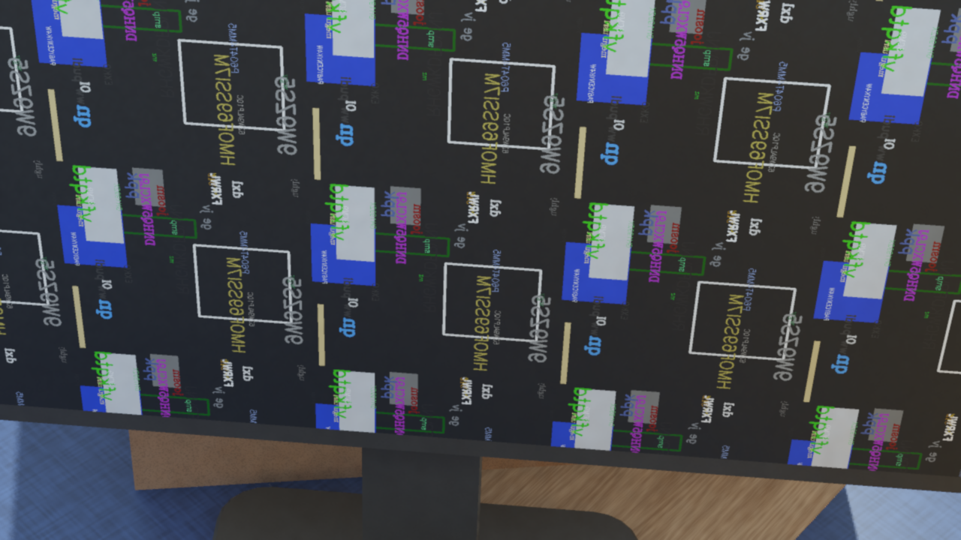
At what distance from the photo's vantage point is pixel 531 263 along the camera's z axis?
93.9cm

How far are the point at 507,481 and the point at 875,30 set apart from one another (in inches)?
16.79

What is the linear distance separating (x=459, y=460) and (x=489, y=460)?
0.16m

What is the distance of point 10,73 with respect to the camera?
2.929 feet

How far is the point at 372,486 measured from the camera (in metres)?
1.05

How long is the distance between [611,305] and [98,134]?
0.23 metres

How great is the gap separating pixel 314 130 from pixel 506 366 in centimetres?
14.9

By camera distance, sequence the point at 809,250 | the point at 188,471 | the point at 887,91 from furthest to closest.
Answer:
1. the point at 188,471
2. the point at 809,250
3. the point at 887,91

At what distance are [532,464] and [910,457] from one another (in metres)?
0.26

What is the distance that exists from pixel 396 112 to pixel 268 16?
0.215 ft

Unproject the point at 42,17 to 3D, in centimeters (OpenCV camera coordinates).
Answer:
(-17.1, -9.9, 87.3)

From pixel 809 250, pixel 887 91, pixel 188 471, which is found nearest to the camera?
pixel 887 91

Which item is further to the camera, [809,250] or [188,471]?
[188,471]

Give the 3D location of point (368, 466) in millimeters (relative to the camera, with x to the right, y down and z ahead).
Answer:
(-52, 92, 1045)

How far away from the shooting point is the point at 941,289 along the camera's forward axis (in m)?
0.93

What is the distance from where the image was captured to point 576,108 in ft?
2.90

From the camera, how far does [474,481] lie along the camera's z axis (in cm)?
104.6

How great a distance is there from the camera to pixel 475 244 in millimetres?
935

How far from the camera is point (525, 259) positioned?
0.94 meters

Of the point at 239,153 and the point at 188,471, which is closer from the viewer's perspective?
the point at 239,153

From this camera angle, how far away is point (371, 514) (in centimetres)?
106.7

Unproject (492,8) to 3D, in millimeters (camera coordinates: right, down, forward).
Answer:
(4, -100, 854)
